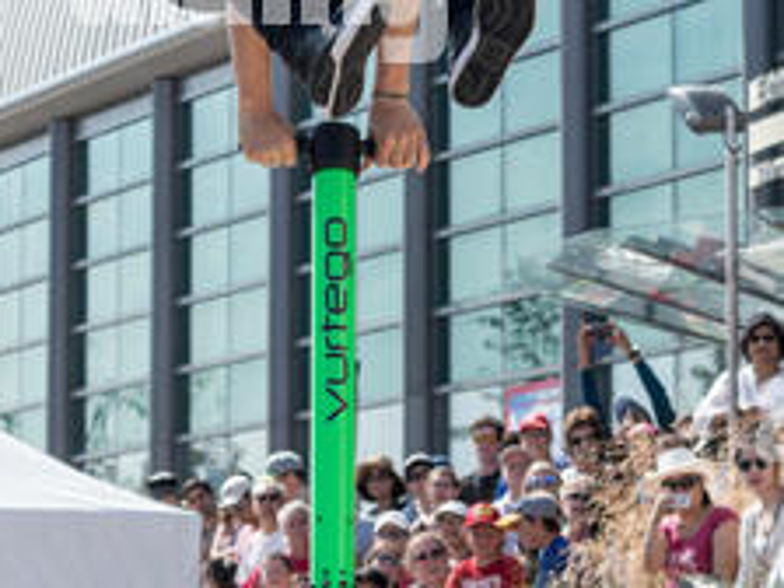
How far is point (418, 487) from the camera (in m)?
17.984
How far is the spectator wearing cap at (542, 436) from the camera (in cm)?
1683.6
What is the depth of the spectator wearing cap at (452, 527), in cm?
1557.8
